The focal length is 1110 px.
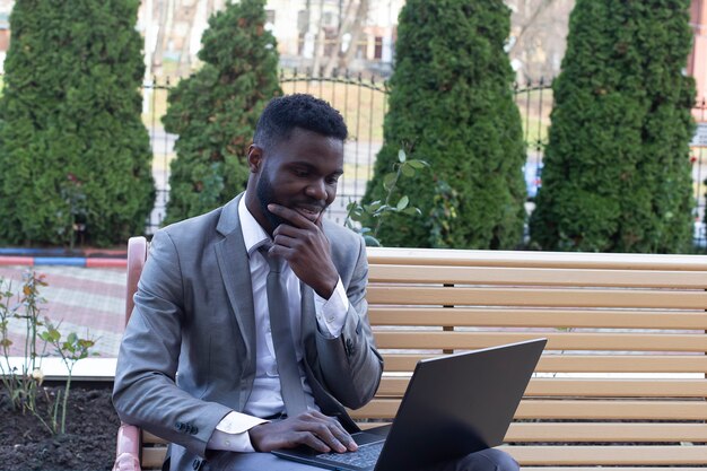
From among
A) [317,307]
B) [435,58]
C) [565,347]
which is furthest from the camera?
[435,58]

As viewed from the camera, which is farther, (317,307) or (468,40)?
(468,40)

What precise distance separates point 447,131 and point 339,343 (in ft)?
27.4

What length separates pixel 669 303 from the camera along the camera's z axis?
3.64 m

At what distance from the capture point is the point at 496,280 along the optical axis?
3525mm

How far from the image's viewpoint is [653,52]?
11.2m

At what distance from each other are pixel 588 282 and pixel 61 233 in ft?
31.8

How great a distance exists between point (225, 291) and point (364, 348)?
40 cm

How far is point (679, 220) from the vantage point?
11.8 m

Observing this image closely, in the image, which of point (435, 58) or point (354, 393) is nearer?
point (354, 393)

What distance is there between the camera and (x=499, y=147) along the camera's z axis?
37.1 feet

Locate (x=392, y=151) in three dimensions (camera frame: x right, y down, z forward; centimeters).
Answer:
(39, -83, 1107)

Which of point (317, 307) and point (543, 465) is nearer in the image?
point (317, 307)

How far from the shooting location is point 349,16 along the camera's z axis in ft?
97.0

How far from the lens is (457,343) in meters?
3.52

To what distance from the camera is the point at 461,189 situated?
36.9ft

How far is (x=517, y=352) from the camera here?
2.73 meters

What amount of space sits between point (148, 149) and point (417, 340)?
376 inches

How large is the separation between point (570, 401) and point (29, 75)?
9770 millimetres

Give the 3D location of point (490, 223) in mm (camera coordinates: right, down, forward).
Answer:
(1408, -128, 11430)

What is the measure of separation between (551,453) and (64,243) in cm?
998

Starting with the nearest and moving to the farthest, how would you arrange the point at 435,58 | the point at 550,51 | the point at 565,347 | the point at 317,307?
the point at 317,307 < the point at 565,347 < the point at 435,58 < the point at 550,51

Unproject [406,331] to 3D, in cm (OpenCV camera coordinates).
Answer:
(16, 30, 345)
